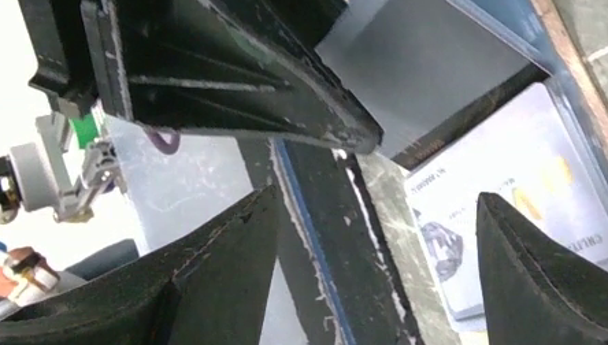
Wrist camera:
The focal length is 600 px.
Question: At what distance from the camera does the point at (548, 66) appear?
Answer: 6.5 in, roughly.

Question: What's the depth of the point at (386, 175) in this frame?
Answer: The depth is 10.5 in.

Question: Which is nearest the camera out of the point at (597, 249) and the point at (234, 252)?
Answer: The point at (234, 252).

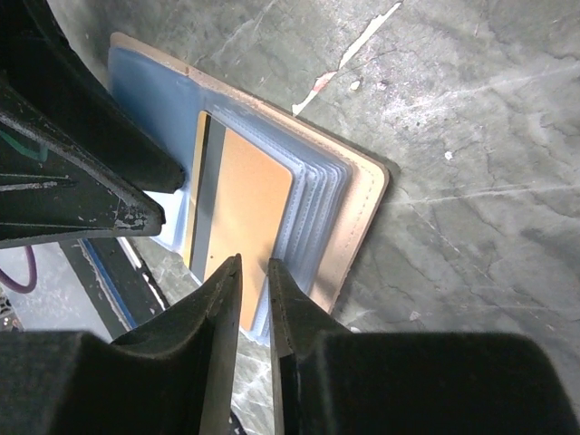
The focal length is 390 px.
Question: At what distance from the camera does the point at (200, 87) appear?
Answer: 6.5 in, roughly.

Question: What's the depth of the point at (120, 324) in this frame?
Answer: The depth is 12.5 in.

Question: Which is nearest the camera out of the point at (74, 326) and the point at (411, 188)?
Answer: The point at (411, 188).

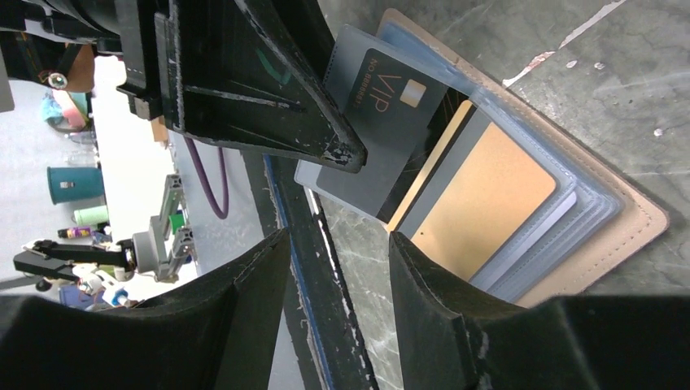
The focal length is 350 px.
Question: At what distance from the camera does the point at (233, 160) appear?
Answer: 17.3 in, roughly.

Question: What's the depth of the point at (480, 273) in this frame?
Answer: The depth is 5.9 in.

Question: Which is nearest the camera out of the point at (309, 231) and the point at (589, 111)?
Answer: The point at (589, 111).

